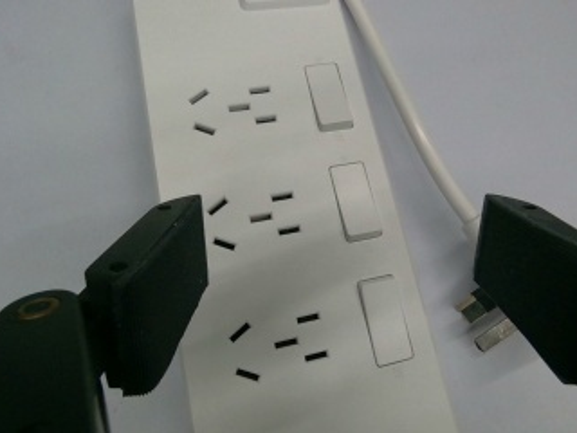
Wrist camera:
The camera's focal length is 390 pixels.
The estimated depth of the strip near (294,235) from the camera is 14.0 cm.
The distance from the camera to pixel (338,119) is 14.9 cm.
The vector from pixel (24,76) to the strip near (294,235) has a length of 13.6 cm.
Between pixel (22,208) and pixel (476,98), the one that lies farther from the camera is pixel (476,98).
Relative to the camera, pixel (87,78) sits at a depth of 17.5 cm.
